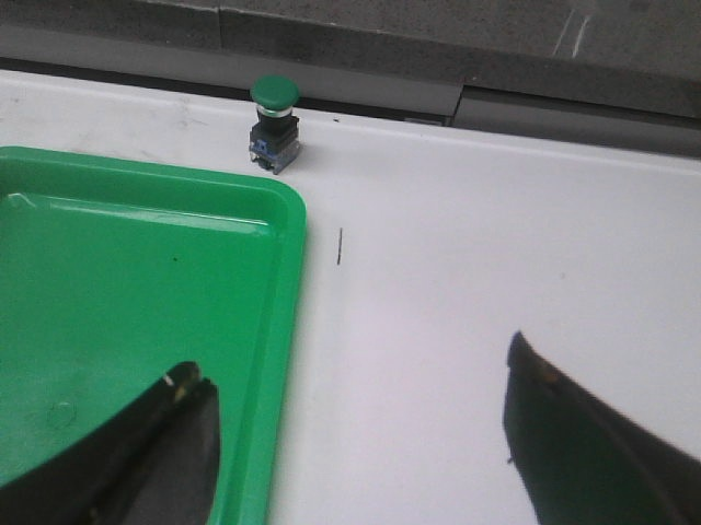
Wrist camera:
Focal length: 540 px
Looking at this photo, what's the depth of the spot at pixel (x=292, y=386) in centimetres?
=> 36.0 centimeters
Quick one: depth of the spot at pixel (x=577, y=509) in centimetres?
=> 8.3 centimeters
Which is the more faraway one, the spot at pixel (x=661, y=229) or the spot at pixel (x=517, y=446)?
=> the spot at pixel (x=661, y=229)
Which is farther from the spot the photo was taken from, the spot at pixel (x=535, y=140) or the spot at pixel (x=254, y=214)?
=> the spot at pixel (x=535, y=140)
Estimate depth: the spot at pixel (x=671, y=212). (in centimetres)
=> 51.5 centimeters
Q: distance between the spot at pixel (x=577, y=509) and the spot at pixel (x=254, y=214) in centimetres?
=> 37.5 centimeters
